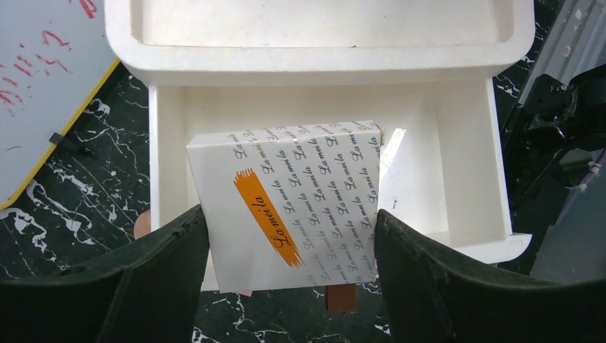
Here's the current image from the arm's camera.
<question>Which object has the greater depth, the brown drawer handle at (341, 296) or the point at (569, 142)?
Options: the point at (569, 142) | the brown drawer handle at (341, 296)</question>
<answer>the point at (569, 142)</answer>
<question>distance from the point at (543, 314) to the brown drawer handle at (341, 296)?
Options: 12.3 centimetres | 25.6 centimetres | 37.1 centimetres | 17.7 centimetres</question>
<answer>17.7 centimetres</answer>
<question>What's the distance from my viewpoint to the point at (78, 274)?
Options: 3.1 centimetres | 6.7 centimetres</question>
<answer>6.7 centimetres</answer>
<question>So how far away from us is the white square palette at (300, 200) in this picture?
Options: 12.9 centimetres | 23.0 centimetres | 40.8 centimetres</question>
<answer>12.9 centimetres</answer>
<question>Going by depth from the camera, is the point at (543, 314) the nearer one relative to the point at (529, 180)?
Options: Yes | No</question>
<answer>Yes</answer>
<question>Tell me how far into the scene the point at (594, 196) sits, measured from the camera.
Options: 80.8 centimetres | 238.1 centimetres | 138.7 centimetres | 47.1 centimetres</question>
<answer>47.1 centimetres</answer>
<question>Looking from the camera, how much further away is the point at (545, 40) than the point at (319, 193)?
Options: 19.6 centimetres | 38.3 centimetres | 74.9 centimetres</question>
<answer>38.3 centimetres</answer>
